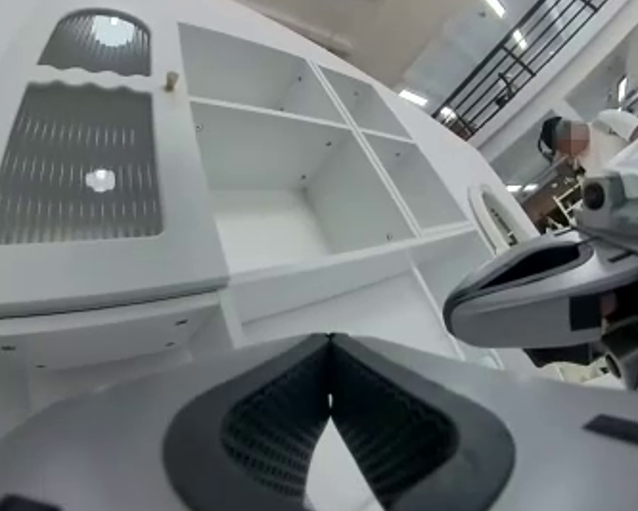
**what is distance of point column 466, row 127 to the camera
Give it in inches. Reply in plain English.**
Looking through the camera, point column 466, row 127 is about 159.4 in away.

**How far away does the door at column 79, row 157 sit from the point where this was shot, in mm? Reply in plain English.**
The camera sees the door at column 79, row 157 at a depth of 270 mm.

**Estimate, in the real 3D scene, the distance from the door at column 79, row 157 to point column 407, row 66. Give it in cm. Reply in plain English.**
Taking depth into account, the door at column 79, row 157 and point column 407, row 66 are 564.7 cm apart.

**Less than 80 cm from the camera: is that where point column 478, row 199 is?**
no

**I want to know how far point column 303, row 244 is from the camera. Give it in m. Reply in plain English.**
The distance between the lens and point column 303, row 244 is 0.725 m.

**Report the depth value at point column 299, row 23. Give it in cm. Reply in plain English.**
Measured from the camera, point column 299, row 23 is 395.7 cm away.

